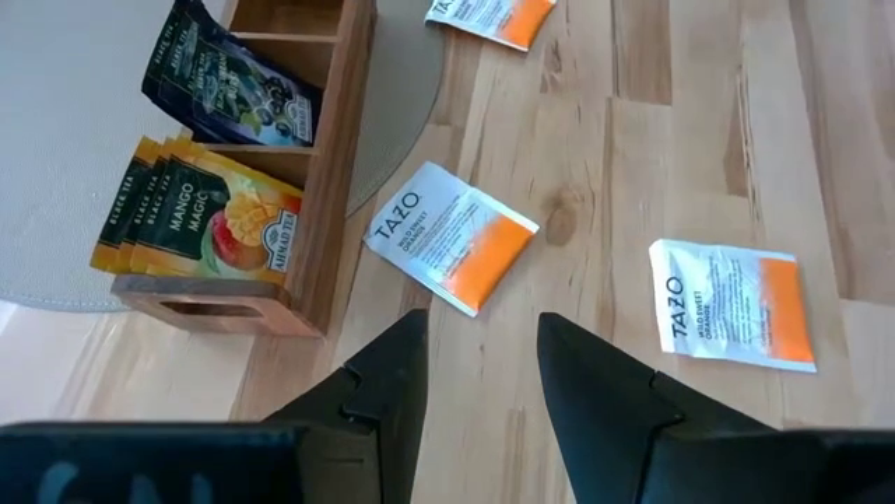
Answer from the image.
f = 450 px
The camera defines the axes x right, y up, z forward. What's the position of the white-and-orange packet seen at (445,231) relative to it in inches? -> -0.1, 0.6, 10.3
